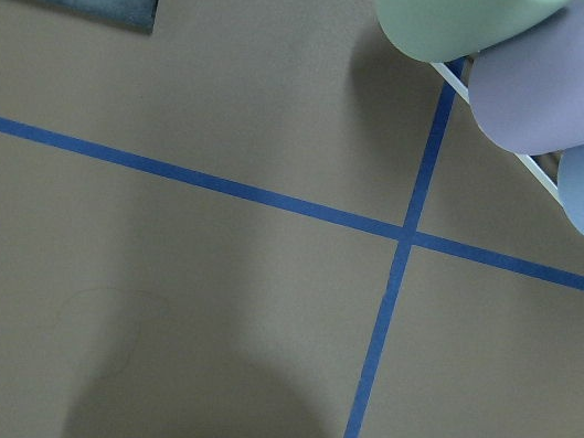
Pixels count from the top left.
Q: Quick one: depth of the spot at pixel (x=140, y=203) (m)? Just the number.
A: 0.365
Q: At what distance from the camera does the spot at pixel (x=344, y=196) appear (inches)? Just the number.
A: 14.3
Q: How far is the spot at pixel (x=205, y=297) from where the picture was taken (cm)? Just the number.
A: 36.8
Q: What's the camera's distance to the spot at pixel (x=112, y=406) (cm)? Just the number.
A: 37.2
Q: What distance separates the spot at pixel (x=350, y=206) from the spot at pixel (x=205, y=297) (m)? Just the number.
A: 0.122
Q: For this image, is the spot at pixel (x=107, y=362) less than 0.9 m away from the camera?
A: Yes.
